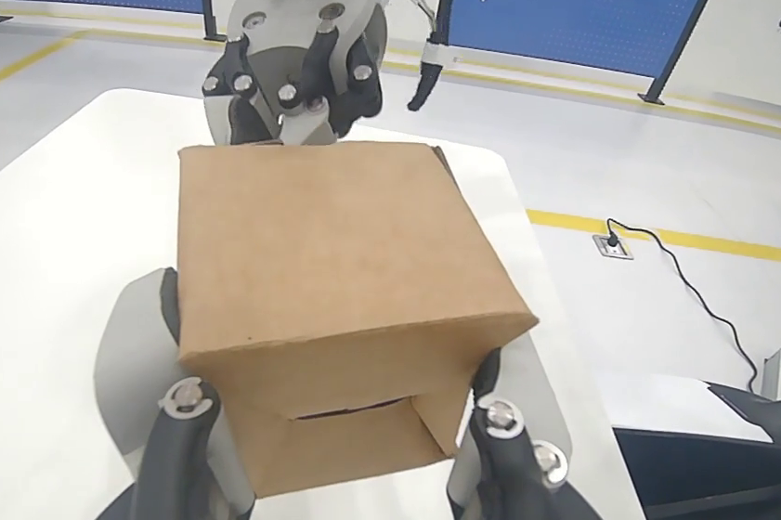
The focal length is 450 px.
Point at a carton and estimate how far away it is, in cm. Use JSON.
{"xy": [327, 253], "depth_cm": 10.7}
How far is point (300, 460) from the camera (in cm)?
14.0
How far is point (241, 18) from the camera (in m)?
0.207
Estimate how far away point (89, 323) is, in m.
0.336
